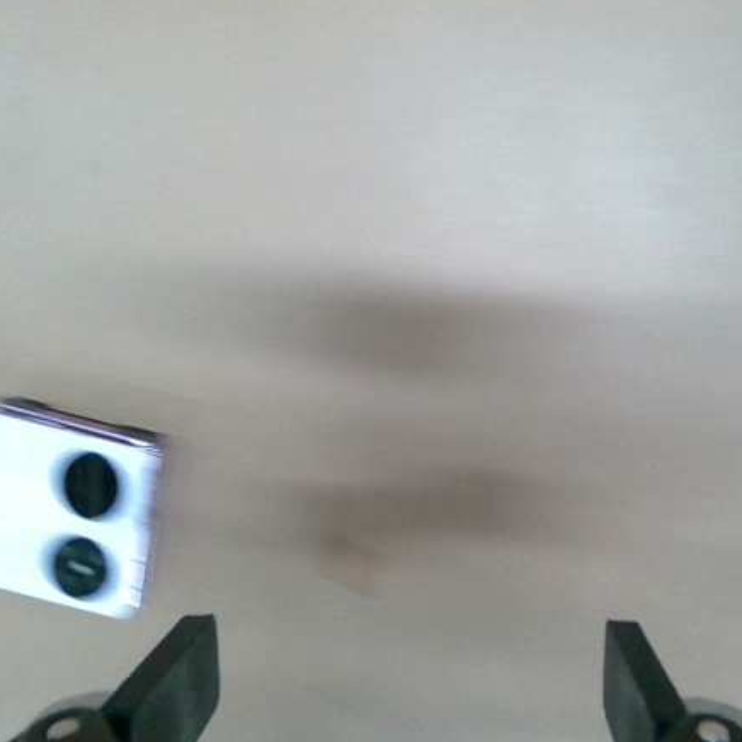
### Does the end effector need a leftward or rightward shift to align with the lilac phone seen at column 63, row 533?
left

### How far ahead, along the approach direction, is the lilac phone seen at column 63, row 533 from the gripper fingers in m? Number only.
0.13

